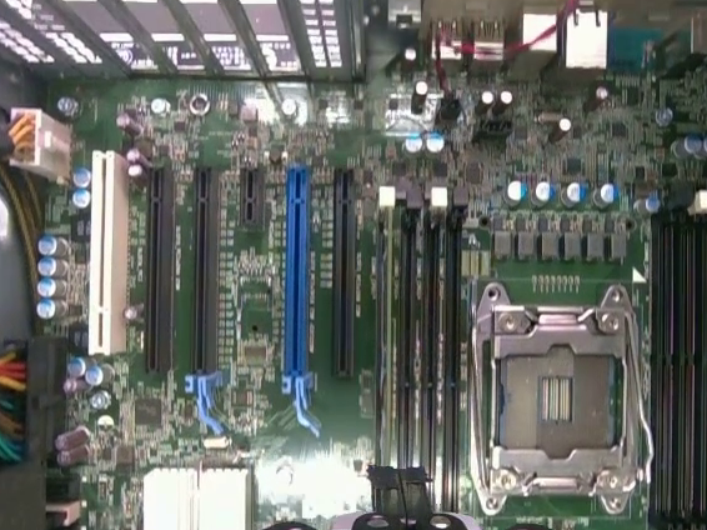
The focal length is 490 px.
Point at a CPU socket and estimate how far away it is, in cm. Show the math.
Position in the image: (557, 424)
Endpoints: (559, 307), (561, 494)
Span in the image = sqrt((561 - 559)^2 + (494 - 307)^2) = 187 px
Physical span: about 8.4 cm
Depth = focal length * physical span / span in the image = 490 * 8.4 / 187 = 22.0 cm
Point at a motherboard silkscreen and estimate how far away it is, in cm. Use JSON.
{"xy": [224, 436], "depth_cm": 22.2}
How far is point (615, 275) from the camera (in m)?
0.226
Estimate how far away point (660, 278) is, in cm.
22.4
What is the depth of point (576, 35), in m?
0.197
